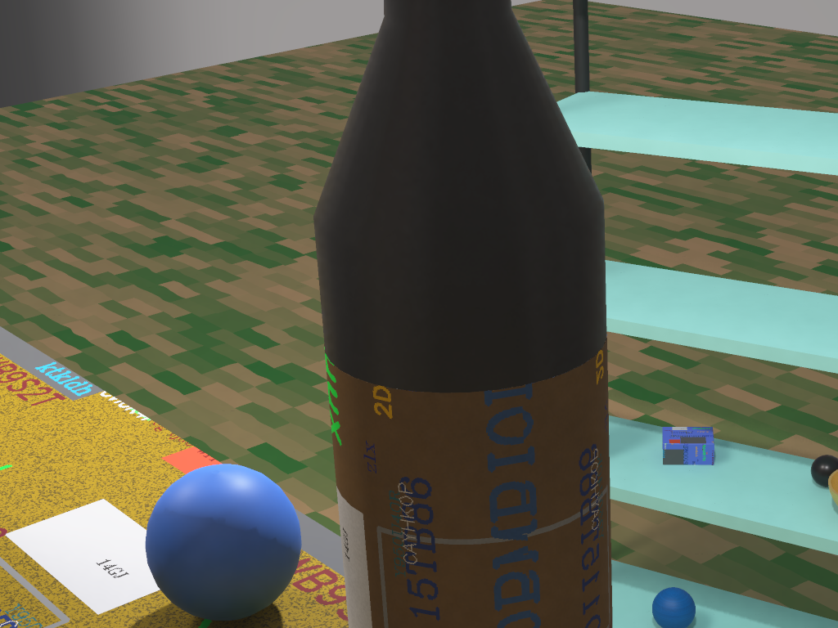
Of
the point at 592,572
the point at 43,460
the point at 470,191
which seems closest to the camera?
the point at 470,191

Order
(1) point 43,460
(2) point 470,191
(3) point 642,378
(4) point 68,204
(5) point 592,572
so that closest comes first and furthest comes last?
(2) point 470,191 → (5) point 592,572 → (1) point 43,460 → (3) point 642,378 → (4) point 68,204

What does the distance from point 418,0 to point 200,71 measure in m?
5.50

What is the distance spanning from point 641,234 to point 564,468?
10.937ft

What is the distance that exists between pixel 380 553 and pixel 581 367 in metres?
0.07

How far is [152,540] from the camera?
1.853ft

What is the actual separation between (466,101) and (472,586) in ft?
0.41

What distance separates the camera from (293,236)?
3.84 m

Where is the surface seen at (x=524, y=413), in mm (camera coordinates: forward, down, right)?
(396, 25, 26)

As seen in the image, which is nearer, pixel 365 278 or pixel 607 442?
pixel 365 278

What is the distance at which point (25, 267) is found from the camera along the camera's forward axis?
3.74m

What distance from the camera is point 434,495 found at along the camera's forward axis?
40.3 cm

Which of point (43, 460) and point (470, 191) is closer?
point (470, 191)

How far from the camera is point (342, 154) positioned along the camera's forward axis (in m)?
0.40

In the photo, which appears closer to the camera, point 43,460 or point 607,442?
point 607,442

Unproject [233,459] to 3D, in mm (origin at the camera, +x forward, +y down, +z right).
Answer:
(2693, 247, -315)

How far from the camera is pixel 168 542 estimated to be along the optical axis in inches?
21.95

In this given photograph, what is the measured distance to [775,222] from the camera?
3.73 m

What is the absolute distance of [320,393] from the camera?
2.93 meters

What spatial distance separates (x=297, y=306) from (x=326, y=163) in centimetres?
115.7

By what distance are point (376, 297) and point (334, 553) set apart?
0.26 m

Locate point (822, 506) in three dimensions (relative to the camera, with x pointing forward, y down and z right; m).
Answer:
(1.905, 0.232, 0.484)

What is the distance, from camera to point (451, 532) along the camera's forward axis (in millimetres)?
406
